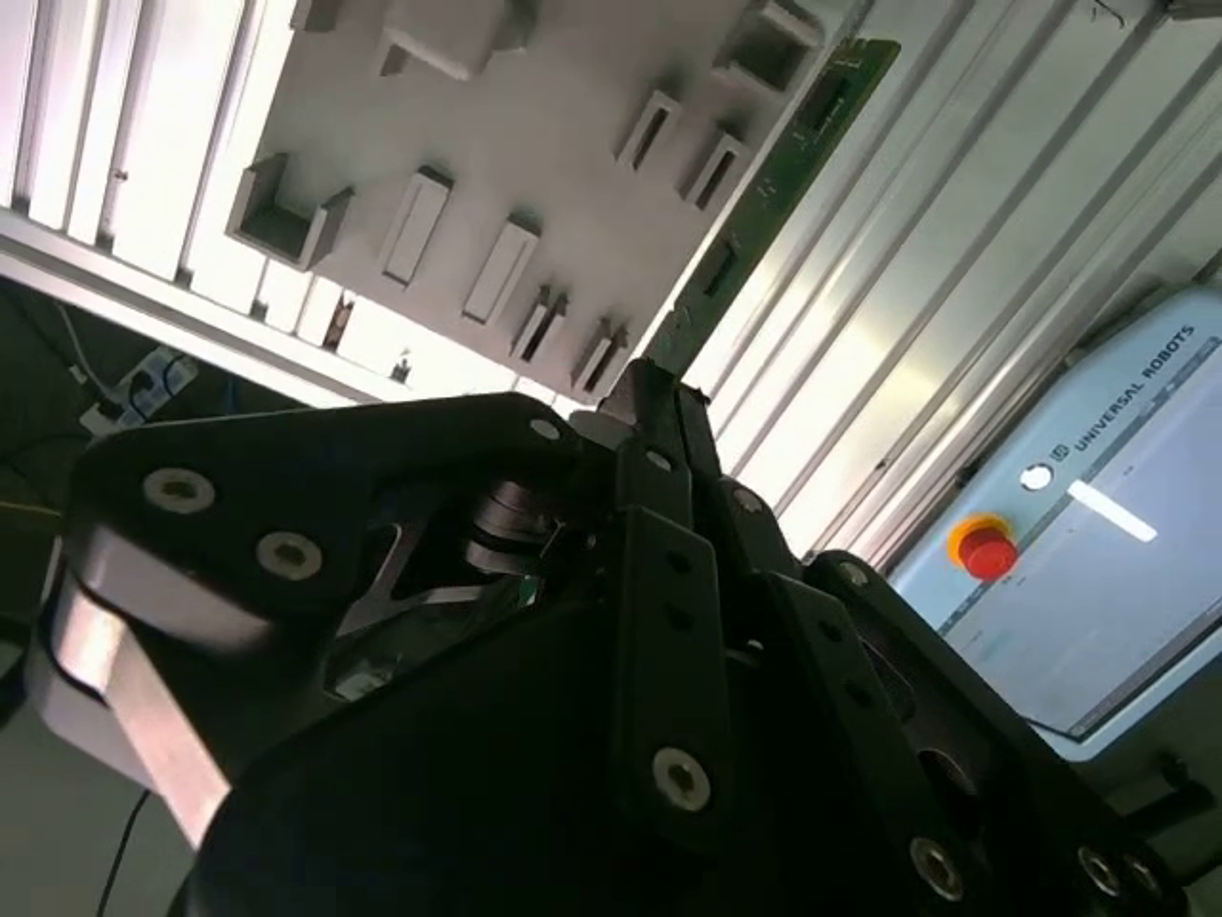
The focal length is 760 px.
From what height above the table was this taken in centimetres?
38.1 centimetres
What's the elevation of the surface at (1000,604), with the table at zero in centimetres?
3.5 centimetres
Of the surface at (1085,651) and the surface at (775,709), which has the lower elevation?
the surface at (1085,651)
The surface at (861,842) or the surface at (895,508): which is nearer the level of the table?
the surface at (895,508)
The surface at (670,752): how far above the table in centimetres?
33.7 centimetres
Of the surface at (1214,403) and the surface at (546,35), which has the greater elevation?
the surface at (1214,403)
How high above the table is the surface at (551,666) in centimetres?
32.4 centimetres
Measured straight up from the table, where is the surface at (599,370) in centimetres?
1.9 centimetres
